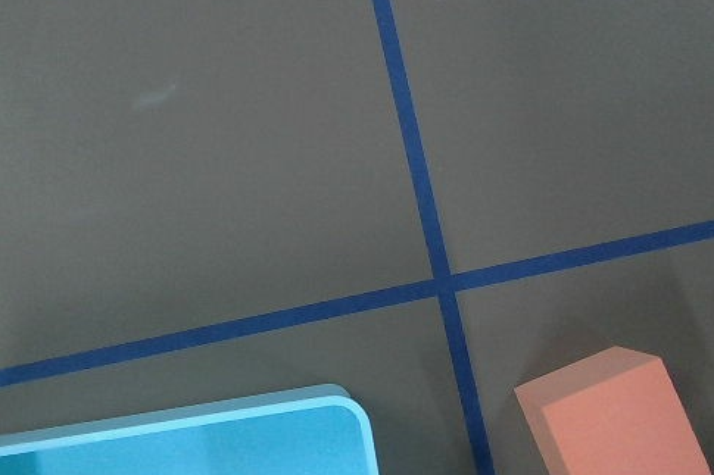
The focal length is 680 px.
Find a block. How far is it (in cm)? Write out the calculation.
Location: (608, 421)
Endpoints: (545, 461), (681, 403)
Size in the image = sqrt((681 - 545)^2 + (461 - 403)^2) = 148 px
Real size: about 7.3 cm
Depth = focal length * real size / size in the image = 680 * 7.3 / 148 = 33.5 cm
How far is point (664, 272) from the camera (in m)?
0.390
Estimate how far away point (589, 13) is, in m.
0.399
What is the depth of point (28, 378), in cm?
39.9
